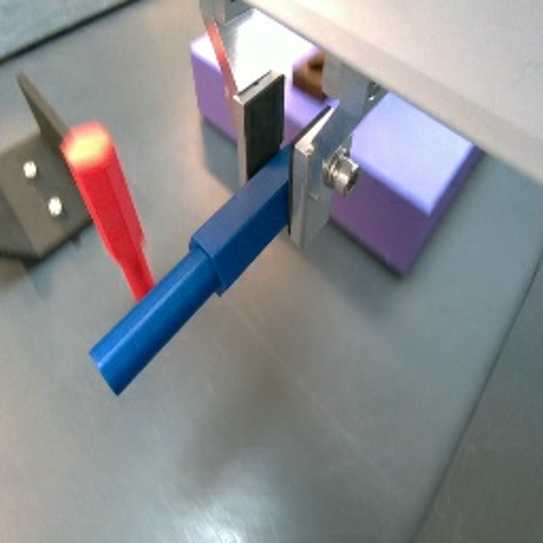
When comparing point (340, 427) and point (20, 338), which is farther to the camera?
point (20, 338)

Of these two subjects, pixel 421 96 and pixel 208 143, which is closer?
pixel 421 96

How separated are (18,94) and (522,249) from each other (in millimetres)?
503

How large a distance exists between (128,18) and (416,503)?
0.520 metres

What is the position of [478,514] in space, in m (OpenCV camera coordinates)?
(0.098, 0.084, 0.151)

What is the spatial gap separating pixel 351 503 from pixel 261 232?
0.120 metres

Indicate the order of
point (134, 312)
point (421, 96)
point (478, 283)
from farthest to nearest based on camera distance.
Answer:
point (478, 283) > point (134, 312) > point (421, 96)

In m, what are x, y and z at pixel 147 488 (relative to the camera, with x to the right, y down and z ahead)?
(-0.064, 0.089, 0.179)

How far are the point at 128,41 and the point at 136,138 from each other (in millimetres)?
161

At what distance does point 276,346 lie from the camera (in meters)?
0.218

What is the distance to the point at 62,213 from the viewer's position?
0.266 m

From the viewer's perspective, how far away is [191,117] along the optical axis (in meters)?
0.337

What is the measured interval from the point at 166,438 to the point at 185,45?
361 millimetres

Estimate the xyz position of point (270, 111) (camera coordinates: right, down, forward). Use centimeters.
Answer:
(0.2, -5.2, 14.2)

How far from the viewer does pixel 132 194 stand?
28.7 centimetres

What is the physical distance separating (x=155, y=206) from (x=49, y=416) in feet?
0.457

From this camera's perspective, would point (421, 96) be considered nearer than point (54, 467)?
Yes

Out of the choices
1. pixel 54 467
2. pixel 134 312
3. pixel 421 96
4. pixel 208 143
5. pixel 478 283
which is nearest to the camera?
pixel 421 96

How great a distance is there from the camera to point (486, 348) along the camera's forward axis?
21.5 centimetres

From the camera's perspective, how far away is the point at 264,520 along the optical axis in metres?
0.171

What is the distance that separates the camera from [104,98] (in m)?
0.357

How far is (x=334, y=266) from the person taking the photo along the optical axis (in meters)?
0.248

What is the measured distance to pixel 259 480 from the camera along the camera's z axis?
0.591ft
